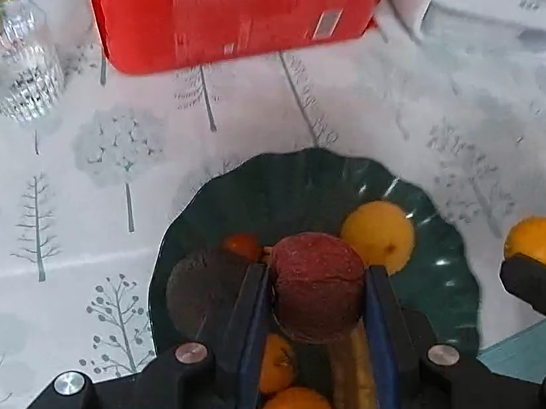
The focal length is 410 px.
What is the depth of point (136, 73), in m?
0.361
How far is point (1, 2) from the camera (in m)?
0.318
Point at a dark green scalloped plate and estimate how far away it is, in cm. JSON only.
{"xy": [313, 183], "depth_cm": 32.3}
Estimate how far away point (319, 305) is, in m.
0.108
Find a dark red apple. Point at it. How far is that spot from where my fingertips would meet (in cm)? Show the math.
Where the fingertips would meet: at (309, 281), depth ≈ 13.1 cm
Dark red apple: at (317, 293), depth ≈ 10.8 cm
Forward = object depth − fingertip depth = 10.8 − 13.1 = -2.3 cm
Right of the fingertips ≈ 0.2 cm
Down from the fingertips ≈ -0.2 cm
Total distance = √(forward² + right² + down²) = √((-2.3)² + 0.2² + (-0.2)²) = 2.3 cm
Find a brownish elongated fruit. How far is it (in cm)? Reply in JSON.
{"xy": [356, 382], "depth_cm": 22.6}
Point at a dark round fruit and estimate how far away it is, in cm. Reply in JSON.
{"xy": [204, 290], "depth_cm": 22.3}
